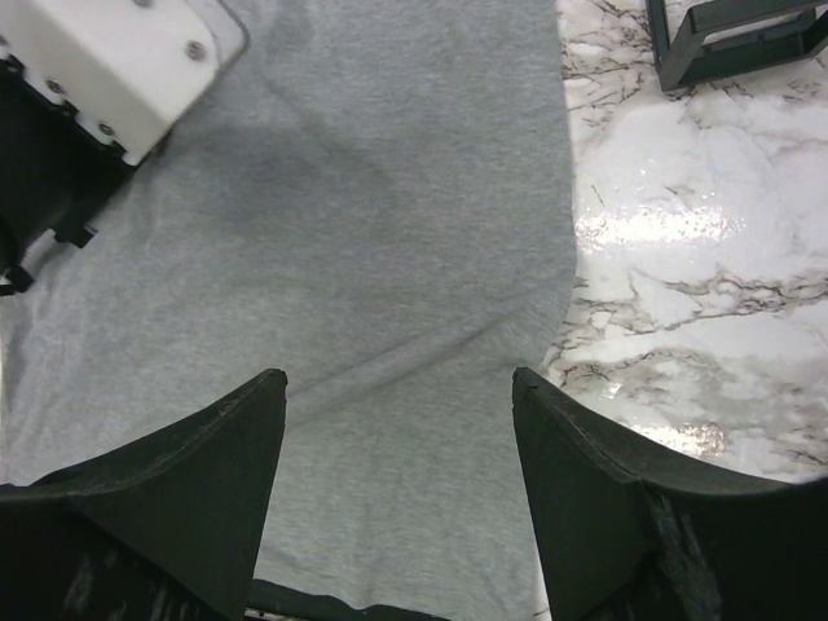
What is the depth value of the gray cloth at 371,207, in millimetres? 307
